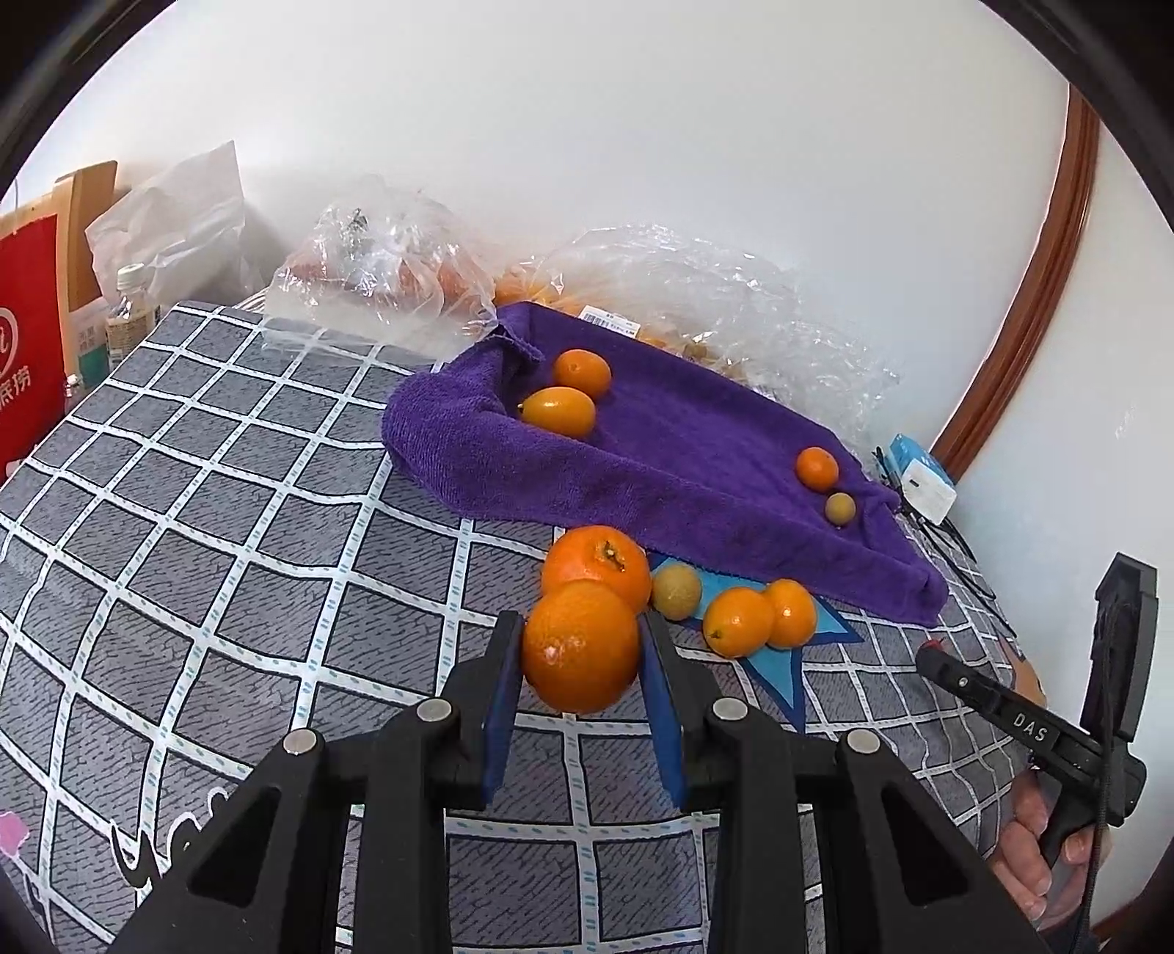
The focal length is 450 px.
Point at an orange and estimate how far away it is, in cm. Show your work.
Location: (580, 641)
Endpoints: (522, 646), (639, 646)
Size in pixels = 639 - 522 = 117 px
Physical size: about 2.8 cm
Depth = focal length * physical size / size in pixels = 450 * 2.8 / 117 = 10.8 cm
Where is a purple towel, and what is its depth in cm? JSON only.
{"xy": [687, 461], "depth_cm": 29.9}
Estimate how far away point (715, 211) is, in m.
0.419
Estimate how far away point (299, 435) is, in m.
0.189
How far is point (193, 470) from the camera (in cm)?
14.6
